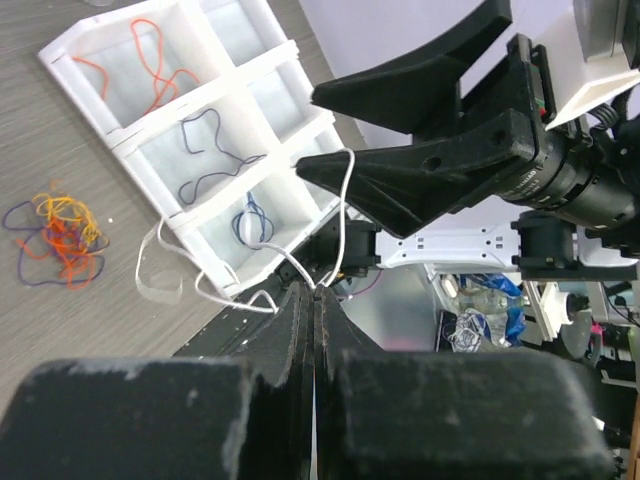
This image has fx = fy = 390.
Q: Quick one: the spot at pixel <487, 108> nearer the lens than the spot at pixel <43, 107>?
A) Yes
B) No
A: A)
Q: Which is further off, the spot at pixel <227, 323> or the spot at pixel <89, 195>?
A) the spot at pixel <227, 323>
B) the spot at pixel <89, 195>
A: A)
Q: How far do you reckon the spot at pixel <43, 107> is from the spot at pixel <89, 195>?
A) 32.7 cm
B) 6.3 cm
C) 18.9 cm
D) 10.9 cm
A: D)
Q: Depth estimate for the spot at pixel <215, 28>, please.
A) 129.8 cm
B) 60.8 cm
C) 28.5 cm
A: B)
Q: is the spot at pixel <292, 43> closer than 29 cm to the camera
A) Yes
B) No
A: B)
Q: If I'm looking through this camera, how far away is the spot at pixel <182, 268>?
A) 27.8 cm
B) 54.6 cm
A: B)
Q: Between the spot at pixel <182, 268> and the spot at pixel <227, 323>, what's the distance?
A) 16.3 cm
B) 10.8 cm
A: B)
